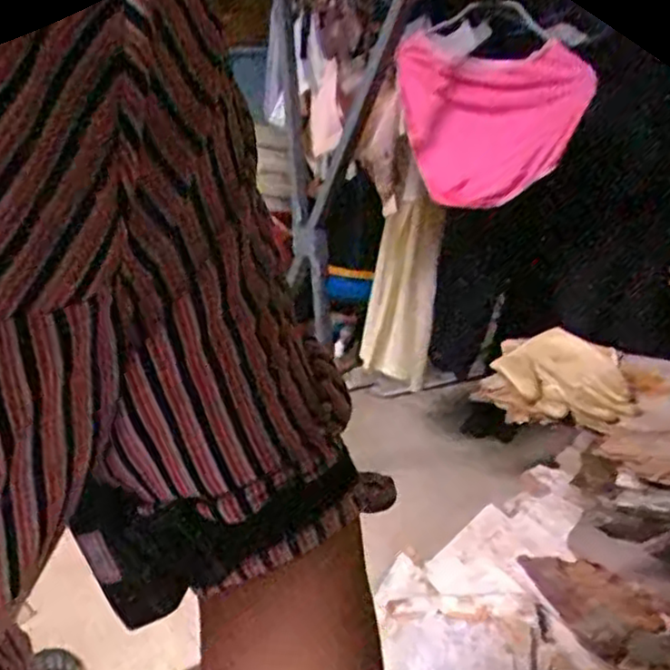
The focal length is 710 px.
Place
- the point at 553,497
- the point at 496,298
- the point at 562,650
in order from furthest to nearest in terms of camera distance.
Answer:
the point at 496,298
the point at 553,497
the point at 562,650

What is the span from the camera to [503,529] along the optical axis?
976 millimetres

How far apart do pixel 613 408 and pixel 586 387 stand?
45 millimetres

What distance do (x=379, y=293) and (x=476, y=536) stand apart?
0.87 metres

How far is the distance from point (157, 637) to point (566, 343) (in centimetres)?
95.4

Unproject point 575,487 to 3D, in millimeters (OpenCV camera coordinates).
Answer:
(333, 211, 984)

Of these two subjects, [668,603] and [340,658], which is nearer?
[340,658]

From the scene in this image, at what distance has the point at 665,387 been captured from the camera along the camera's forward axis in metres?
0.71

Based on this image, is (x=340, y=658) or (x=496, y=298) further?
(x=496, y=298)

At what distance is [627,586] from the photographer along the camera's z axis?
32.91 inches

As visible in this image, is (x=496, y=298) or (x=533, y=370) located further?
(x=496, y=298)

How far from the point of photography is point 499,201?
1102 millimetres

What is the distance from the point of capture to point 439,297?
5.406 ft

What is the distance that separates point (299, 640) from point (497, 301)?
4.006 feet

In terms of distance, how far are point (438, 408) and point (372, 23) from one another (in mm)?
857

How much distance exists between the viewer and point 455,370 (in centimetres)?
165.8

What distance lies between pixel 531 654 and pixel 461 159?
75.3 cm

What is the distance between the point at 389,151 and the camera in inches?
54.38

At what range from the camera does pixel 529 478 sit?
3.661 ft

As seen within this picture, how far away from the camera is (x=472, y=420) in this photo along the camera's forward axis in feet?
5.16

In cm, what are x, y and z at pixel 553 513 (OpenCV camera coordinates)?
(30.6, 25.0, 99.3)

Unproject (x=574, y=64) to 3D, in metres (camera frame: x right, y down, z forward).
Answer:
(0.330, -0.374, 0.979)

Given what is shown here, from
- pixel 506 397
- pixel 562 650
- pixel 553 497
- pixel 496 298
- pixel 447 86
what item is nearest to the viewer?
pixel 506 397
